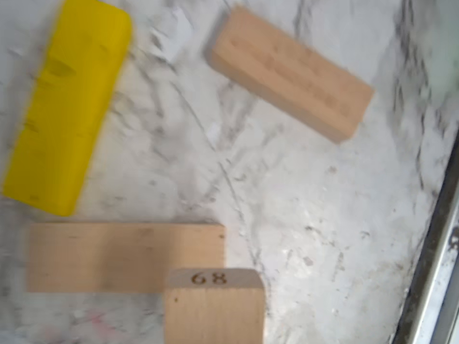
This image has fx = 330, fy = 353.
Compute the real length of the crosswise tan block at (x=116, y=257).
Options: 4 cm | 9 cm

9 cm

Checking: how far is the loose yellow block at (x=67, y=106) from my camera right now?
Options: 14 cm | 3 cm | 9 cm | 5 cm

14 cm

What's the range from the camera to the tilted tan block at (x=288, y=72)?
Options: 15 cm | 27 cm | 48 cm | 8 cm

15 cm

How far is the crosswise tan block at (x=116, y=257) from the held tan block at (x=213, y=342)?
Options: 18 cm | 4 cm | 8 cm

8 cm

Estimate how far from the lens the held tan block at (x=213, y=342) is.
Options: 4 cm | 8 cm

8 cm

